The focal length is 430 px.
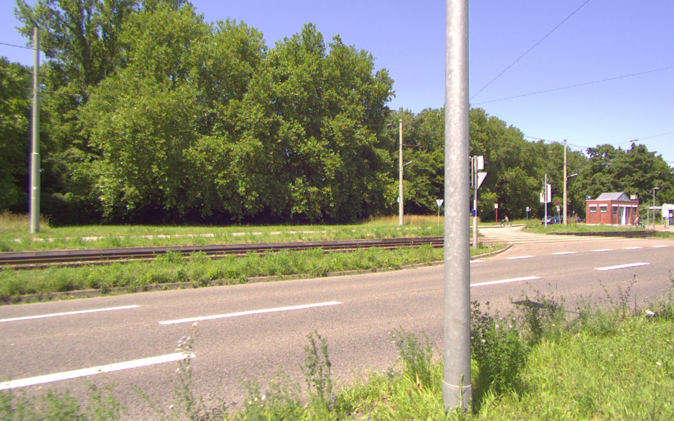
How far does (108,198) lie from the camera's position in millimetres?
36543

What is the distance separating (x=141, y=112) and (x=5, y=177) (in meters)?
10.9

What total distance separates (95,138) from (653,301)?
3840 centimetres

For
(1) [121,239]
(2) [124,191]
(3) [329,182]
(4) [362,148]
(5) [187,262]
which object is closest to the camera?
(5) [187,262]

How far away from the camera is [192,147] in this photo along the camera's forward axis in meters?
35.3

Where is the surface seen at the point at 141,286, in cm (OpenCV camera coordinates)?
(-418, 157, 903)

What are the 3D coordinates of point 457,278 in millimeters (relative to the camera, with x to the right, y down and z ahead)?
(797, 437, 2913)

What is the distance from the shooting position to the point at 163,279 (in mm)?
9425

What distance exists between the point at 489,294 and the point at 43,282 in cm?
853

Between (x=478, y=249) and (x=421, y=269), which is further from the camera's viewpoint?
(x=478, y=249)

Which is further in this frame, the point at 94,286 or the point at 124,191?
the point at 124,191

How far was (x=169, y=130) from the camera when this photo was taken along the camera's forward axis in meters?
35.2

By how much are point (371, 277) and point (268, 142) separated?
3101 cm

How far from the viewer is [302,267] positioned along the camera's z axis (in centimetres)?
1151

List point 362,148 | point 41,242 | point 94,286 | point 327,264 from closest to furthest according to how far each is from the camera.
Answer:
point 94,286 < point 327,264 < point 41,242 < point 362,148

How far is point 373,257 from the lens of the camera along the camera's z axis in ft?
42.5

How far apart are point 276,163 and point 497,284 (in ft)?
140

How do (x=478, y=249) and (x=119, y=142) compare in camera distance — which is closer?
(x=478, y=249)

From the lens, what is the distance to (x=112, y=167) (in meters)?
38.3

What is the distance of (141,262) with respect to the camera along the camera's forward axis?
32.9ft

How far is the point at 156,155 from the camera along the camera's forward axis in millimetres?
34757

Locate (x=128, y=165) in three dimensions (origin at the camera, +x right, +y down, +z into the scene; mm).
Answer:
(-19567, -4019, 39605)

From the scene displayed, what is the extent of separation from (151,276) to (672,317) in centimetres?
901
